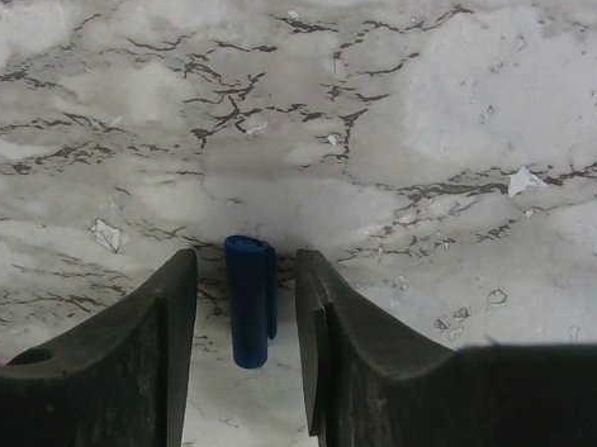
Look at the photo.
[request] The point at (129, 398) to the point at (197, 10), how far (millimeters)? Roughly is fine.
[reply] about 97 millimetres
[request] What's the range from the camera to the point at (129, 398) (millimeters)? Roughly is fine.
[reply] about 75 millimetres
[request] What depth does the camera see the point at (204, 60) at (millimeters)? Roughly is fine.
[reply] about 131 millimetres
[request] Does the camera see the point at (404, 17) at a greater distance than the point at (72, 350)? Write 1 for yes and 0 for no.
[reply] 1
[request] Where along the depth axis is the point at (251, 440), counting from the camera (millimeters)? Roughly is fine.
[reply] about 177 millimetres
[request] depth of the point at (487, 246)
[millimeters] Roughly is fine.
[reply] about 153 millimetres
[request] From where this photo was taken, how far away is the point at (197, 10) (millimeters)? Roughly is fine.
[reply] about 126 millimetres
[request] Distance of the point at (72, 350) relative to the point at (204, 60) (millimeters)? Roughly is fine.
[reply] about 85 millimetres
